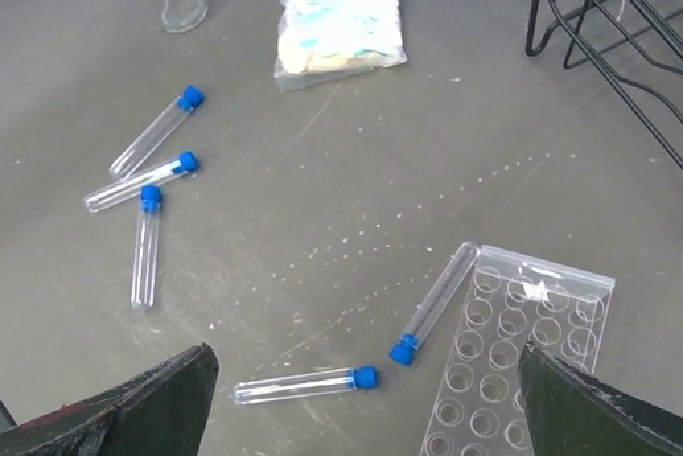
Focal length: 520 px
Query: Hey, are your fingertips off to the left of the rack near x=657, y=77?
Result: Yep
Query: If the gripper moves 40 centimetres forward, will its fingertips undershoot the rack near x=657, y=77?
Result: Nope
